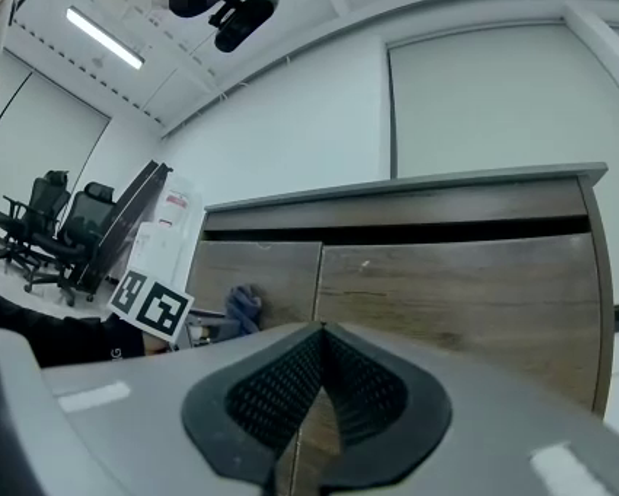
[INFO] shallower of pixel column 274, row 302 and pixel column 379, row 328: Pixel column 379, row 328
[INFO] camera depth of pixel column 460, row 69: 91.4 centimeters
[INFO] camera-to-pixel column 274, row 245 distance: 40.3 centimeters
[INFO] shallower of pixel column 261, row 108 and pixel column 127, row 161: Pixel column 261, row 108
[INFO] pixel column 408, row 79 observed depth: 111.3 centimeters
[INFO] line length pixel column 460, row 69 to pixel column 127, row 161: 437.2 centimeters
